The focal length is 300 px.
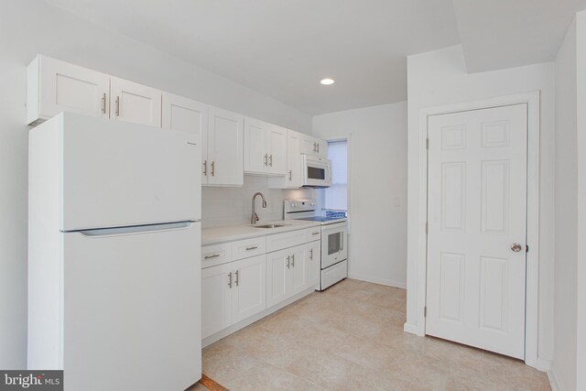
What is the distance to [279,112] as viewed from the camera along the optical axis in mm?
4121

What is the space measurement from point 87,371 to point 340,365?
160cm

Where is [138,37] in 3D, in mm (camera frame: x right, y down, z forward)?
(-1248, -1281, 2412)

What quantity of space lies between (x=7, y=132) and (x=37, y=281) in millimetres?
953

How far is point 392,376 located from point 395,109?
3253mm

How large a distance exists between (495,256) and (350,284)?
2.15m

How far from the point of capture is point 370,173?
4.34m

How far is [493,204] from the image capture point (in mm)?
2361

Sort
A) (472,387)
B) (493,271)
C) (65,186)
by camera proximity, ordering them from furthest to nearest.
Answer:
1. (493,271)
2. (472,387)
3. (65,186)

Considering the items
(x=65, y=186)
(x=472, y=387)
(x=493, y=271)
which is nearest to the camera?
(x=65, y=186)

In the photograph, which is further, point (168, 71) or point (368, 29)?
point (168, 71)

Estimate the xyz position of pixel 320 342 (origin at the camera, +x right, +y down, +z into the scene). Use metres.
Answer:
(0.24, 1.26, 2.56)

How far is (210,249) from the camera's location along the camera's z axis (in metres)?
2.41

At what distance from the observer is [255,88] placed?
359 cm

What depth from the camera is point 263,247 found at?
2.94 meters

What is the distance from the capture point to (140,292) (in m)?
1.64

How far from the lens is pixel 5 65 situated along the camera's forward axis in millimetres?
1829

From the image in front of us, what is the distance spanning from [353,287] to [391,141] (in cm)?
207

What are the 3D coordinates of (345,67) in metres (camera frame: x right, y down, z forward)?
(0.52, -1.28, 2.97)

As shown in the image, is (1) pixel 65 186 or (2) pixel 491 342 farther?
(2) pixel 491 342

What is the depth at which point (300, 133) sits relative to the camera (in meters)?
4.17

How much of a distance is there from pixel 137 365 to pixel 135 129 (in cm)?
129
